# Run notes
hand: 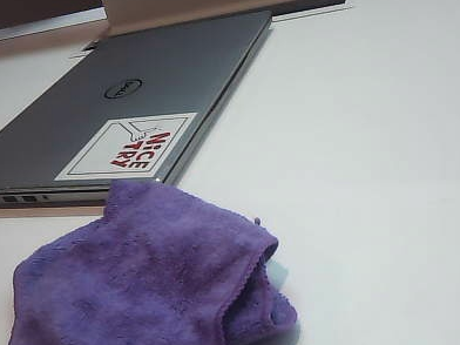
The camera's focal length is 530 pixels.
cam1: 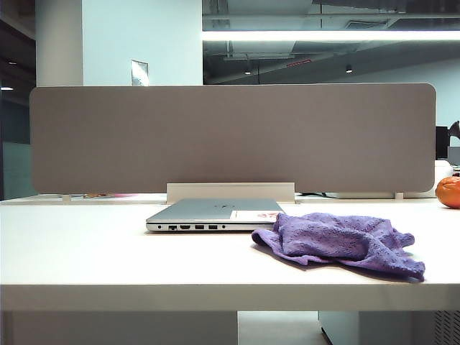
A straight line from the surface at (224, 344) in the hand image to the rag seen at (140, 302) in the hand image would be 5.6 cm long.
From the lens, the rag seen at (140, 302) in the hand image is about 27.5 cm away.
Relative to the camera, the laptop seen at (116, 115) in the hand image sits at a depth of 49.3 cm.
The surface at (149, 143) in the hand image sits 42.7 cm from the camera.
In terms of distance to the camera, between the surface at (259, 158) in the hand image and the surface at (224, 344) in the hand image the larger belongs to the surface at (259, 158) in the hand image.
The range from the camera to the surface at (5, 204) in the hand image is 44.0 cm.
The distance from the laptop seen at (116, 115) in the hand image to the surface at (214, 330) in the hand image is 29.3 cm.
